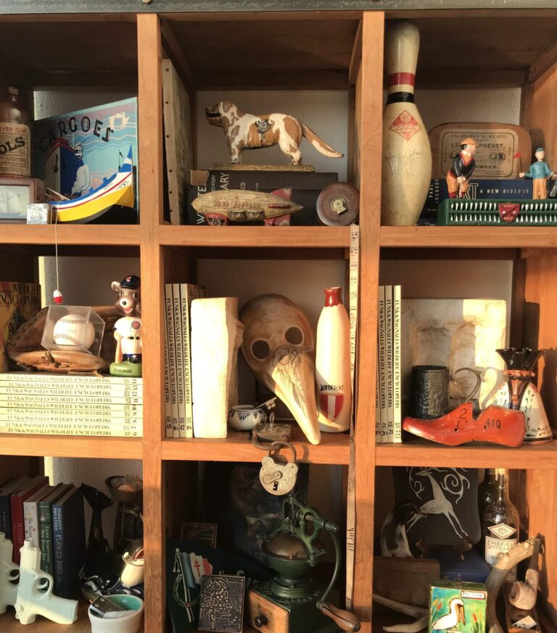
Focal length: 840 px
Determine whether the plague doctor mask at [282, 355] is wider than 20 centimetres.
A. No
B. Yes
A.
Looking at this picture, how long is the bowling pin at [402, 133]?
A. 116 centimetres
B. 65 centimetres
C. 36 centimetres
C.
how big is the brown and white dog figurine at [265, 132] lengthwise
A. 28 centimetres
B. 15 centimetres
A.
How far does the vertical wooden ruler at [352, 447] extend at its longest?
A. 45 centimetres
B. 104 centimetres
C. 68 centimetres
C.
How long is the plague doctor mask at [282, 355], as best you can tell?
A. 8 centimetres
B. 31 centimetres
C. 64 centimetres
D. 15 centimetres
B.
